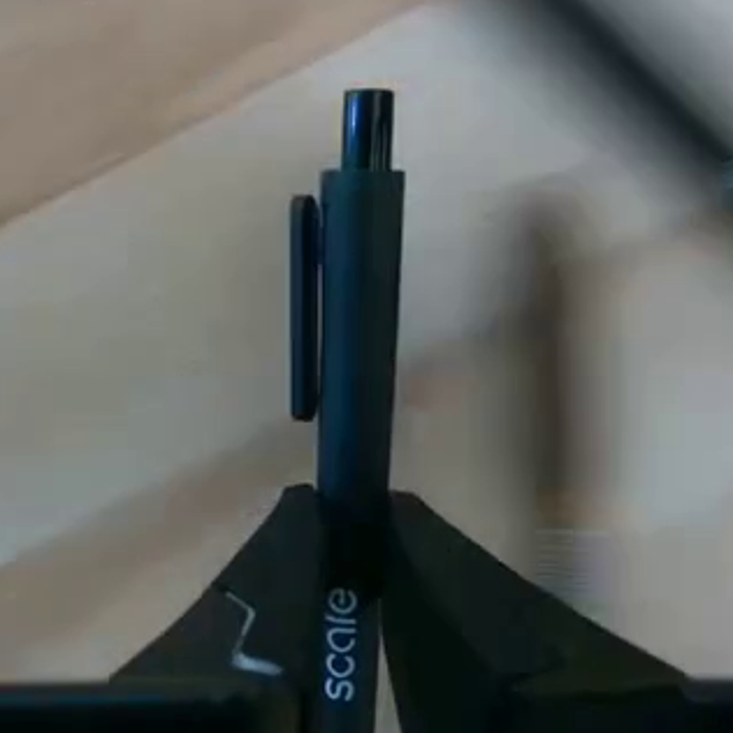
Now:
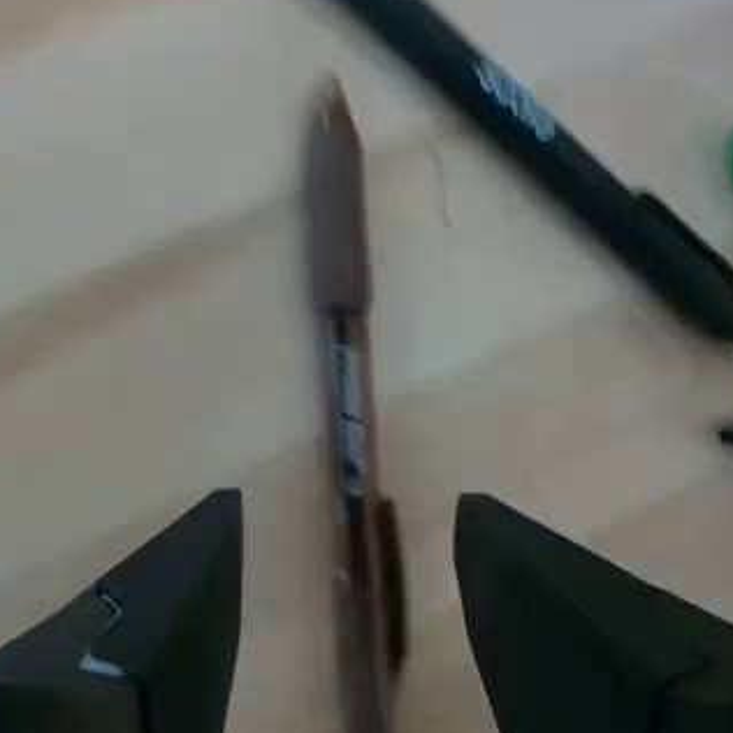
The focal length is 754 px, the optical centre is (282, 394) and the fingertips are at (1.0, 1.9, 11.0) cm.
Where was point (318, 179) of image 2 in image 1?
[526, 312]
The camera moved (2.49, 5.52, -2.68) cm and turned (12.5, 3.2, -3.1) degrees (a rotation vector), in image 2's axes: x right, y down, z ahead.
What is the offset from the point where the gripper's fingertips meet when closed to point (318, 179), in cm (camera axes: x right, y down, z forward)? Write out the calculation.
Same point in image 1: (526, 312)
Lens distortion: small
Without the rotation = (526, 312) rotated by (-12.5, -3.2, 3.1) degrees = (480, 489)
Disparity in y = 489 − 179 = 310 px
Pixels from centre = 489 − 394 = 95 px
Depth = (focal length × move down − pixels from centre × move ahead) / disparity = (754 × 5.52 − 95 × (-2.68)) / 310 = (4162.08 − (-254.6)) / 310 = 4416.68 / 310 = 14.2 cm
Right of the camera = (x − centre x) × depth / focal length = (318 − 282) × 14.2 / 754 = 0.7 cm
Down from the camera = (y − centre y) × depth / focal length = (179 − 394) × 14.2 / 754 = -4.0 cm
From the fingertips = (right, down, depth) − fingertips = (0.7, -4.0, 14.2) − (1.0, 1.9, 11.0) = (-0.3, -5.9, 3.2) cm
Between the fingers? no
